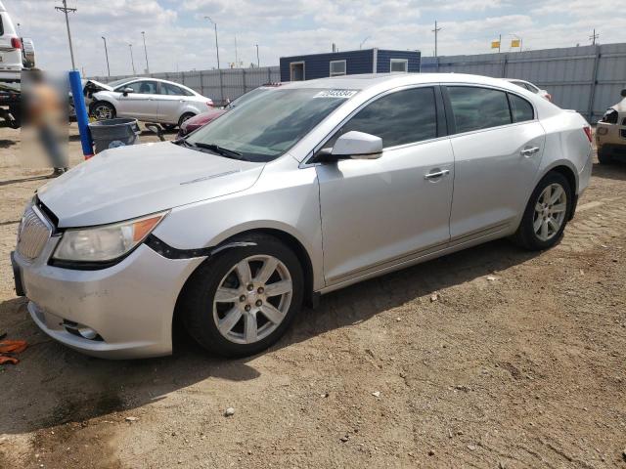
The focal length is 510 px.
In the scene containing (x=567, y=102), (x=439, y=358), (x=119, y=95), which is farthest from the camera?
(x=567, y=102)

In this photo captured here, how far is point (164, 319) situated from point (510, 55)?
22.0 m

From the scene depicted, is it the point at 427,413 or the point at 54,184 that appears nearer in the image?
the point at 427,413

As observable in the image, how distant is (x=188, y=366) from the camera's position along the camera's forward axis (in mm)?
3096

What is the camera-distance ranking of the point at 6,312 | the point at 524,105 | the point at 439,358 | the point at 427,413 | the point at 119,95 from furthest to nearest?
the point at 119,95 > the point at 524,105 > the point at 6,312 > the point at 439,358 > the point at 427,413

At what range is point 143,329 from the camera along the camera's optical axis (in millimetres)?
2775

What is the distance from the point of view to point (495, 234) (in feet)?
14.6

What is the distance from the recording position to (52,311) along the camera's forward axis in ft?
9.20

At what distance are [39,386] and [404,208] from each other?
2561 mm

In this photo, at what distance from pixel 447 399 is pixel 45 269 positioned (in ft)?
7.49

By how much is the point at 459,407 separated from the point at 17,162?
1025 cm

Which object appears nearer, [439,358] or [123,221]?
[123,221]

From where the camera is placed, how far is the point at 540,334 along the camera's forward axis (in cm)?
344

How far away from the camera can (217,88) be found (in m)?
31.2

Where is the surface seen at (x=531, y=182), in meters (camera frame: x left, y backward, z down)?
(-1.91, -4.49, -0.46)

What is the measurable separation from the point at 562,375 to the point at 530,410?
1.48ft

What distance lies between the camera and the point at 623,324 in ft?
11.6

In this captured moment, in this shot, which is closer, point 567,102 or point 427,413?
point 427,413

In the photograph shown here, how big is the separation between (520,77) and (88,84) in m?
16.5

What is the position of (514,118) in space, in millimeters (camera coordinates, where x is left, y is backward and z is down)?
(-1771, -4504, -1016)

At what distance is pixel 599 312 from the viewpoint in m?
3.74

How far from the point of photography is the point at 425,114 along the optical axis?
393 cm

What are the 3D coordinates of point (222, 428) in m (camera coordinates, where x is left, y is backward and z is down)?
(0.45, -2.57, 0.97)
